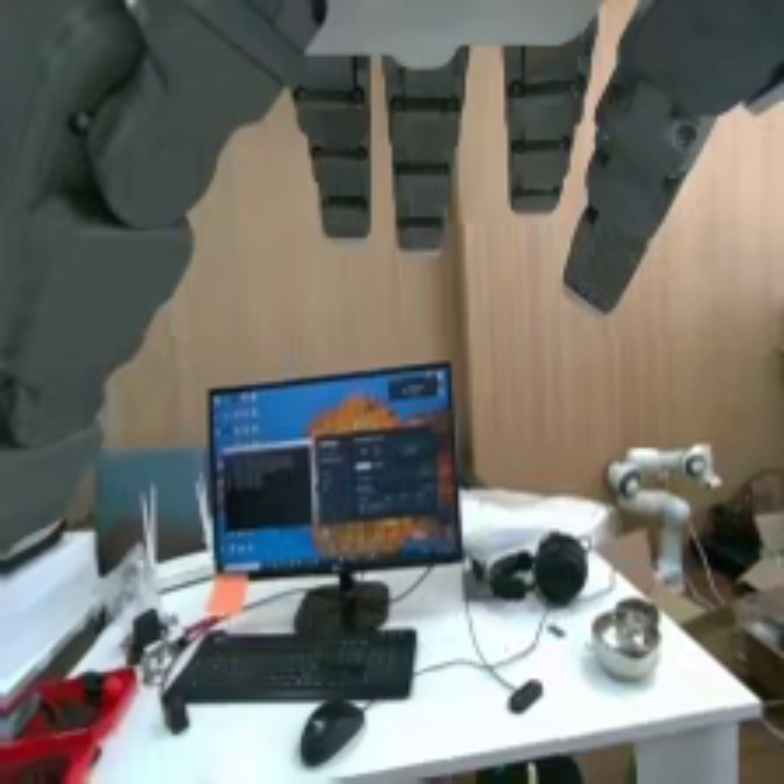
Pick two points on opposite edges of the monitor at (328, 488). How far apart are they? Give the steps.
Real span: about 54.5 cm
Edge pixels: (211, 495), (456, 481)
Span in the image = sqrt((456 - 211)^2 + (495 - 481)^2) = 245 px
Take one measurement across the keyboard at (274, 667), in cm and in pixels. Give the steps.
Real span: about 43.6 cm
Edge pixels: (183, 669), (410, 665)
Span in the image = sqrt((410 - 183)^2 + (669 - 665)^2) = 227 px
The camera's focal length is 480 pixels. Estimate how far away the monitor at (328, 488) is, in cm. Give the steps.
Depth = focal length * real span / span in the image = 480 * 54.5 / 245 = 106.8 cm
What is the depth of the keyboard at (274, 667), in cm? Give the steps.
Depth = focal length * real span / span in the image = 480 * 43.6 / 227 = 92.2 cm
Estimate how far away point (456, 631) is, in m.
0.97
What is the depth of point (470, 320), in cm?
254.8
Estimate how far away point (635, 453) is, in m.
2.54
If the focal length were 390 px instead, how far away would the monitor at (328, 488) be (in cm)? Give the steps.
Depth = focal length * real span / span in the image = 390 * 54.5 / 245 = 86.8 cm
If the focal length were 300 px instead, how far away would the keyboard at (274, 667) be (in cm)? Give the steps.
Depth = focal length * real span / span in the image = 300 * 43.6 / 227 = 57.6 cm
